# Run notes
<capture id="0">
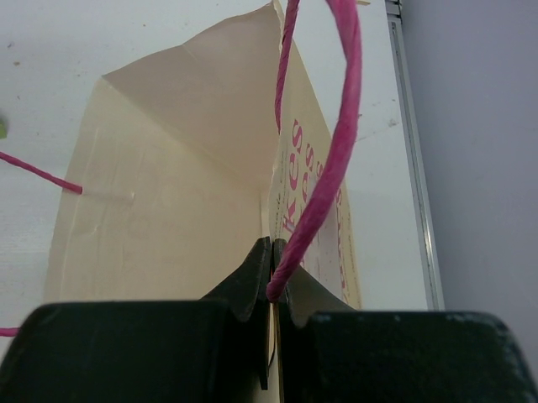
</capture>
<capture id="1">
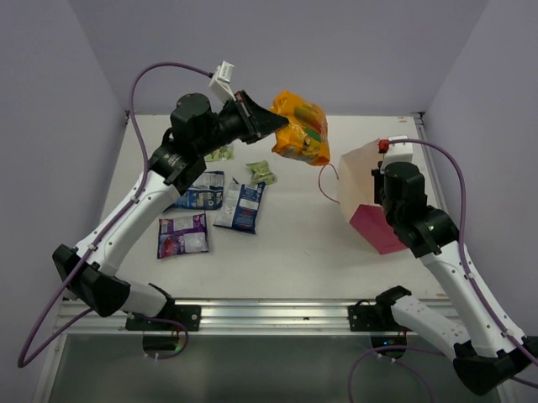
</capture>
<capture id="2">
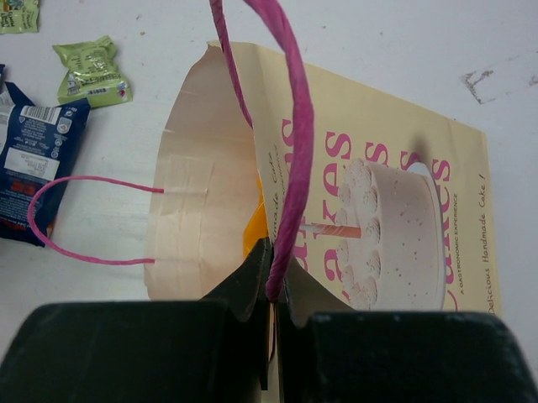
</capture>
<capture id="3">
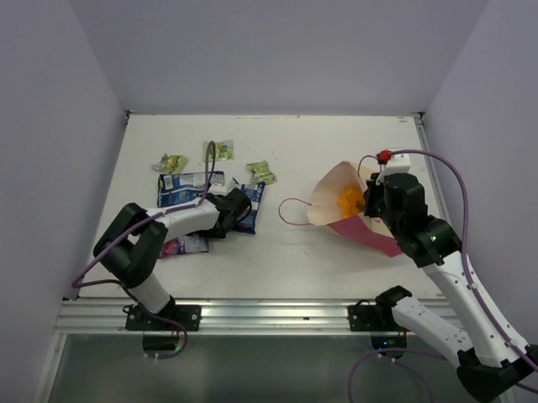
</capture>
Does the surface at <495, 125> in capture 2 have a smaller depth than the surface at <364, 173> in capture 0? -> Yes
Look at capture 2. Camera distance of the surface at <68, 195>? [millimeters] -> 413mm
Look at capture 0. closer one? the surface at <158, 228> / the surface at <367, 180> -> The surface at <158, 228>
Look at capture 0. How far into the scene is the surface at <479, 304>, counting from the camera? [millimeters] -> 440mm
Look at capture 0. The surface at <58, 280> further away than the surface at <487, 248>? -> No
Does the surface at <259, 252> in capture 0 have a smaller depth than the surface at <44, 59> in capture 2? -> Yes
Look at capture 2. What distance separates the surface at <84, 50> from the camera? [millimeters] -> 420mm
